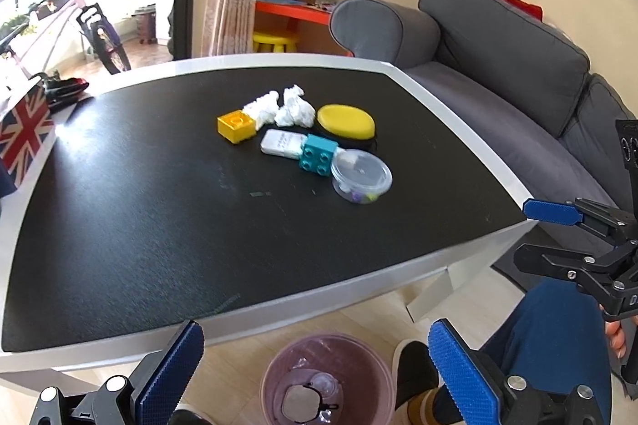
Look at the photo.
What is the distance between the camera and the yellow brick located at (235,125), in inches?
About 10.8 inches.
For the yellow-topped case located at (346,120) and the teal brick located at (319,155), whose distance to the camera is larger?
The yellow-topped case.
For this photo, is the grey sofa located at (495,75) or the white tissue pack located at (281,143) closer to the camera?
The white tissue pack.
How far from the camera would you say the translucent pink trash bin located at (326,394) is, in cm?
About 54.8 centimeters.
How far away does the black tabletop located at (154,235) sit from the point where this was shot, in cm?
About 20.3 centimeters.
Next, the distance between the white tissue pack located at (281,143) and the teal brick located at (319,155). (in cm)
About 5.4 centimeters.
